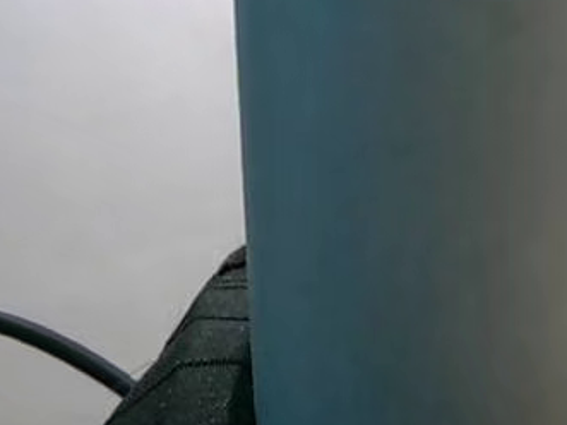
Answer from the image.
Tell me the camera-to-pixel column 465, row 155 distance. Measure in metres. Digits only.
0.052

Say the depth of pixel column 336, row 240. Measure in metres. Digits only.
0.055

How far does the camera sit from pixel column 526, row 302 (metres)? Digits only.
0.053

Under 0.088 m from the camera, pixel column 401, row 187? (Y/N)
Y

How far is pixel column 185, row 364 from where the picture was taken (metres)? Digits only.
0.073

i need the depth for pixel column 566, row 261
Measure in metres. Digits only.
0.053

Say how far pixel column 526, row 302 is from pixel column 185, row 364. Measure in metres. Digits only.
0.036

